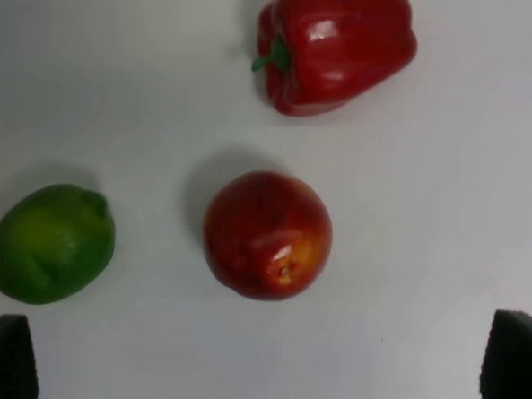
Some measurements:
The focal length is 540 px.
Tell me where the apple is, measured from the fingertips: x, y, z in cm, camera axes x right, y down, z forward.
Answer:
[0.5, -2.8, 16.7]
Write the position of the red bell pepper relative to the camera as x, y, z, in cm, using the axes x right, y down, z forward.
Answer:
[4.0, -8.8, 28.2]
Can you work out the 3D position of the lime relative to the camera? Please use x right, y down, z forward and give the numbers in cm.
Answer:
[-11.0, 1.2, 30.9]
